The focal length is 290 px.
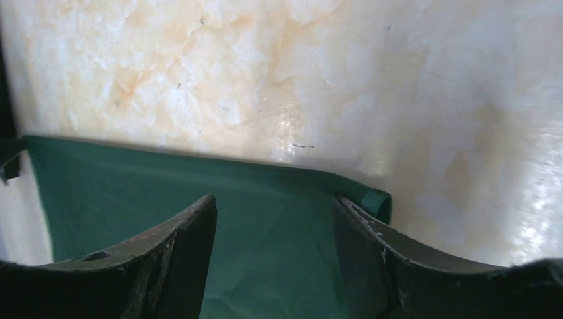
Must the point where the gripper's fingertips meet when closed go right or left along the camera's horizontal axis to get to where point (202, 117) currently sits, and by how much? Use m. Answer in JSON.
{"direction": "left", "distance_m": 0.050}

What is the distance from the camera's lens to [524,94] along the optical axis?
0.10m

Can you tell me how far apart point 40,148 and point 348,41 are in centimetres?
42.0

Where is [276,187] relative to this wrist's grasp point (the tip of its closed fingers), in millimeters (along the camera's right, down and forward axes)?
(1, -5, 22)

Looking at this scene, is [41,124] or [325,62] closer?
[325,62]

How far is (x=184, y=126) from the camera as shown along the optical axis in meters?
0.21

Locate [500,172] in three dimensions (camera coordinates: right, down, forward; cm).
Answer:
(8.5, 0.4, 11.0)

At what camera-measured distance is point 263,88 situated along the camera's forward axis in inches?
6.38

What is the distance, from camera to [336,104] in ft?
0.46

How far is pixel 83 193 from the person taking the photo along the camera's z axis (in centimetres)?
32.8

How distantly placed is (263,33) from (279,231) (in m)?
0.12

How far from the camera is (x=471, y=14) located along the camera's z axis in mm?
105

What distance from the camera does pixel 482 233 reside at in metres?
0.12

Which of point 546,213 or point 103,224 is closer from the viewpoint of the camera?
point 546,213

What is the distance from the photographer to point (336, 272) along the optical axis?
0.525 feet

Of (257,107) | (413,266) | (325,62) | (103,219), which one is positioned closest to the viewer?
(413,266)

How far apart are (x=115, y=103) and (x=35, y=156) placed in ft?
0.77

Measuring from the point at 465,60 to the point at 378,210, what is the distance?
0.07 m

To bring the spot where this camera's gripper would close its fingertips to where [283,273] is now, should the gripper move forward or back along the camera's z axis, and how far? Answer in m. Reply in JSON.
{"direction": "forward", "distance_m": 0.034}

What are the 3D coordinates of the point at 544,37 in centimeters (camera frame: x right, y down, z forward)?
(8.8, -4.2, 9.6)

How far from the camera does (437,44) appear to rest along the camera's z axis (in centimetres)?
11.2

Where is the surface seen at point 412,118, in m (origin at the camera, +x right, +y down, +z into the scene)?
(0.056, -0.018, 0.123)

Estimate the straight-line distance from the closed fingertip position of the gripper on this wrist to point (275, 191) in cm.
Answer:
2.3

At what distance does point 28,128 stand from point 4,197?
259 millimetres

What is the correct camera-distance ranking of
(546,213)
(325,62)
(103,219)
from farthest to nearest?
1. (103,219)
2. (325,62)
3. (546,213)

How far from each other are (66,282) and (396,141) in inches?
4.86

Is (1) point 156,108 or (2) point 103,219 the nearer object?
(1) point 156,108
